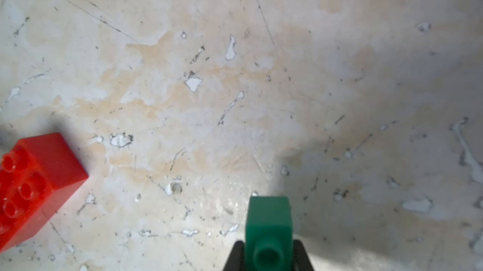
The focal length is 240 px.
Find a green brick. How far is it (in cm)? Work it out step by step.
Pixel: (268, 225)
Edges: (244, 258), (291, 259)
Size in the image = √((291 − 244)² + (259 − 258)²) = 47 px
Physical size ≈ 1.5 cm
Distance = focal length × physical size / size in the image = 240 × 1.5 / 47 = 7.7 cm
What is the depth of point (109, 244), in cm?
14.0
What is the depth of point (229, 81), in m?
0.112
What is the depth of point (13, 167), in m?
0.119
